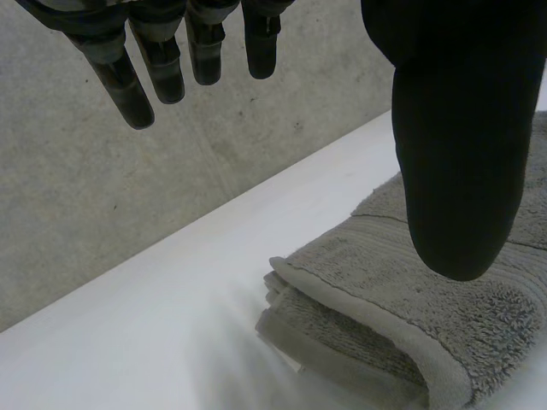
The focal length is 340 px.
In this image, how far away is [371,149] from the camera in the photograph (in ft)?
2.239

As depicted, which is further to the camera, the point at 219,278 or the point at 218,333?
the point at 219,278

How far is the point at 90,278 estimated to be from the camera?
63.0 cm

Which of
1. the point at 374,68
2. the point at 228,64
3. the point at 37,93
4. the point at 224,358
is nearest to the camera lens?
the point at 224,358

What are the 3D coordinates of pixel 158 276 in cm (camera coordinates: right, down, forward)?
(-18.9, 11.2, 54.7)

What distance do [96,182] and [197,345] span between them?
1.299 feet

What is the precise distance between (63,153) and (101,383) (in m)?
0.404

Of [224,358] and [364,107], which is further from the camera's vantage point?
[364,107]

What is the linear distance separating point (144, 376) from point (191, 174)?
0.409 metres

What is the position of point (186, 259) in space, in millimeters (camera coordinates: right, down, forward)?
(-146, 86, 561)

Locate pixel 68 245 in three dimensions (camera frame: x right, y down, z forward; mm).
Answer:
(-376, 69, 609)

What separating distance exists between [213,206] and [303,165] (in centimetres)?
21.7

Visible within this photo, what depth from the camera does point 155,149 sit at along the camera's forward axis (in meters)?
0.648

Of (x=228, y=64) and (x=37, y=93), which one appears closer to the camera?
(x=37, y=93)

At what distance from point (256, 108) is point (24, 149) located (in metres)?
0.431

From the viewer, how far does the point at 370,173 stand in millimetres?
588

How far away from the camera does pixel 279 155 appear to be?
75.6 centimetres

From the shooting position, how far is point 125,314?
481 mm

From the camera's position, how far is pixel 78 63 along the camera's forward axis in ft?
1.889

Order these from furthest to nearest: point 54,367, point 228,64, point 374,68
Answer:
point 374,68
point 228,64
point 54,367

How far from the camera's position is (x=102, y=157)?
24.08 inches

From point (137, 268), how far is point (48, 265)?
0.527ft

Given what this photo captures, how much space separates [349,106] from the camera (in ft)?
2.666
